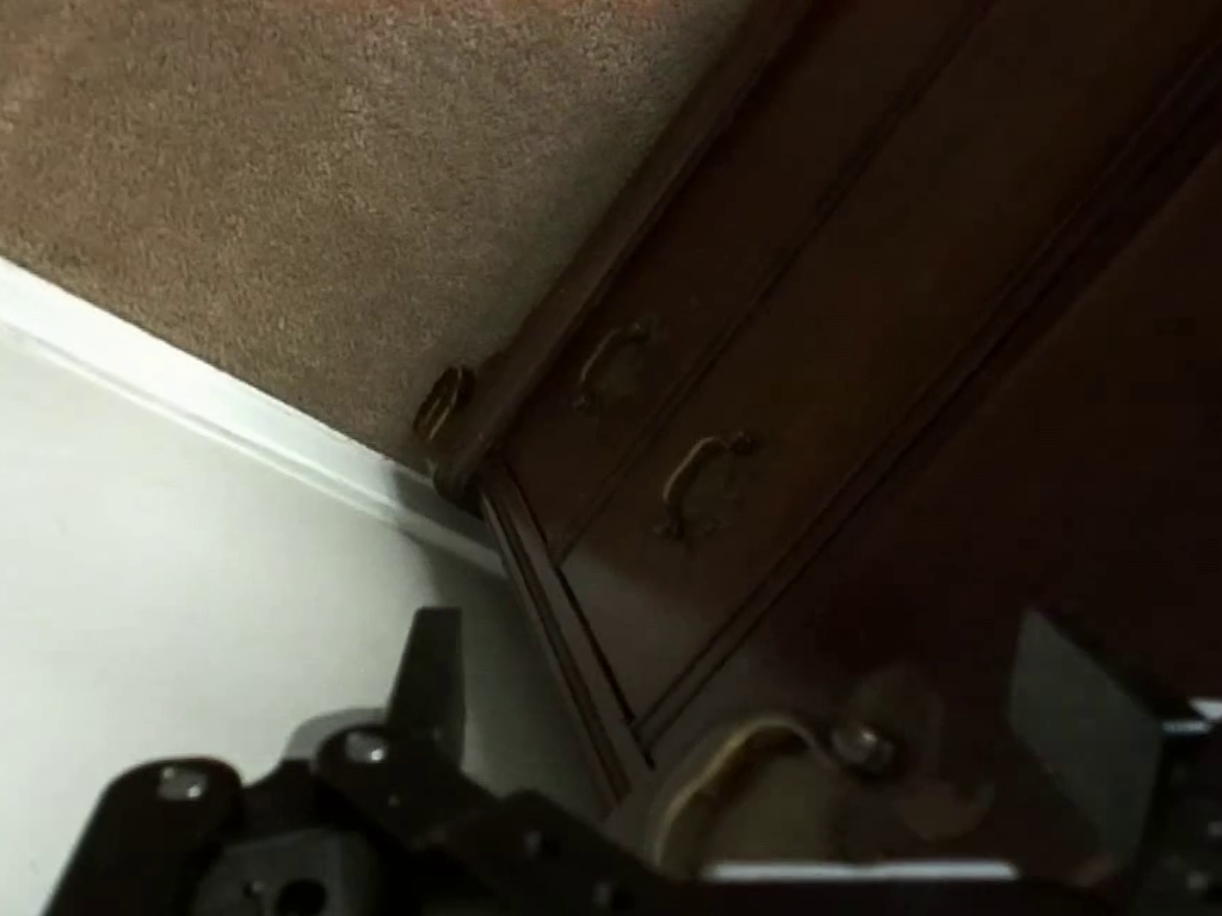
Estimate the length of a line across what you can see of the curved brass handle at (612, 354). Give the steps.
Physical size ≈ 7.5 cm
Endpoints: (574, 408), (637, 320)
Apparent size = sqrt((637 - 574)^2 + (408 - 320)^2) = 108 px
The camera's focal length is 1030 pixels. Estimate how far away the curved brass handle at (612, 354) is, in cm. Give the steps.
Distance from the camera = focal length * physical size / apparent size = 1030 * 7.5 / 108 = 71.5 cm
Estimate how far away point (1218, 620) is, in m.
0.316
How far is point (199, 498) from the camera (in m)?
0.691
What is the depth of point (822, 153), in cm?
62.0
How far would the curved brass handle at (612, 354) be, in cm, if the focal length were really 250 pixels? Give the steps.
Distance from the camera = focal length * physical size / apparent size = 250 * 7.5 / 108 = 17.4 cm
